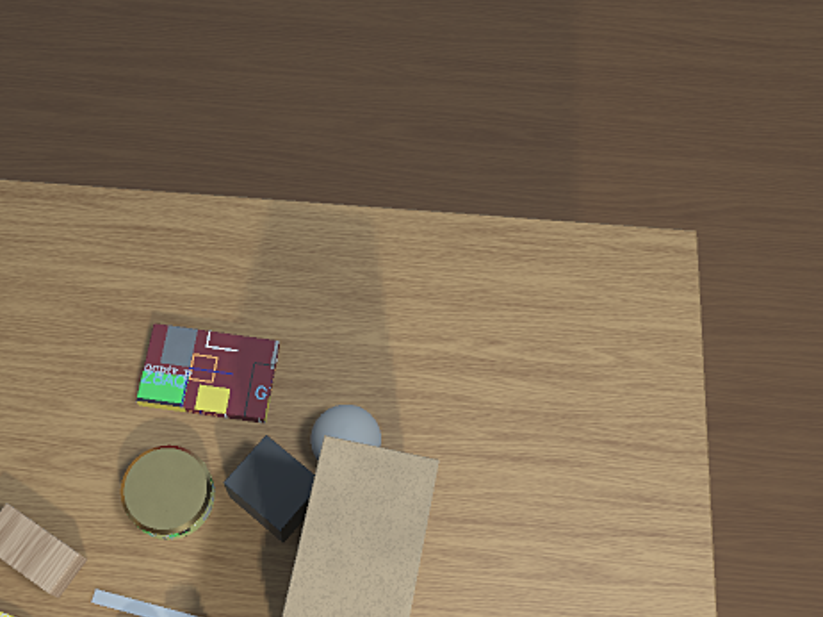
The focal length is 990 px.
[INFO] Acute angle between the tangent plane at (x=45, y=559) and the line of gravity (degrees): 90 degrees
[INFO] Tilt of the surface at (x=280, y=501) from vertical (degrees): 90 degrees
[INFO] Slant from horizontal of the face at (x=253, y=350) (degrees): 0 degrees
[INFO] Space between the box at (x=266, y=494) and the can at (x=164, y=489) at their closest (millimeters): 14 millimetres
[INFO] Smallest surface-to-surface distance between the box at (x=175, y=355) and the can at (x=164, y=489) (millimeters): 42 millimetres
